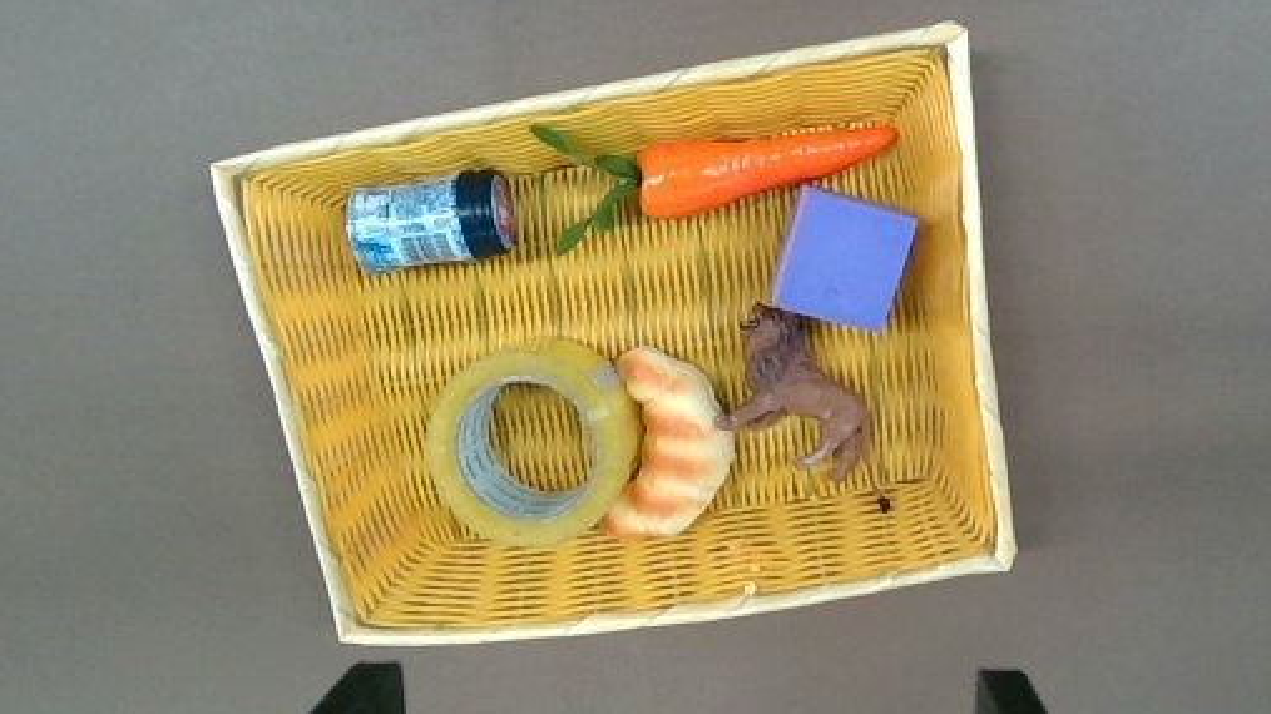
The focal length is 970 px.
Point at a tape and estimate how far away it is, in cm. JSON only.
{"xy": [502, 509], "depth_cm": 54.8}
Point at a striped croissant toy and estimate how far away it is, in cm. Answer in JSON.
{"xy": [688, 454], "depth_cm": 54.9}
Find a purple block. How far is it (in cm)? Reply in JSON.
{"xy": [843, 259], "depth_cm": 50.0}
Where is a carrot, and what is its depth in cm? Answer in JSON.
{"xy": [698, 174], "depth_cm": 51.7}
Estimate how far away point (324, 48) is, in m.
0.55
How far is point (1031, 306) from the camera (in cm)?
56.5
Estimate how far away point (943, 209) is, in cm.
51.4
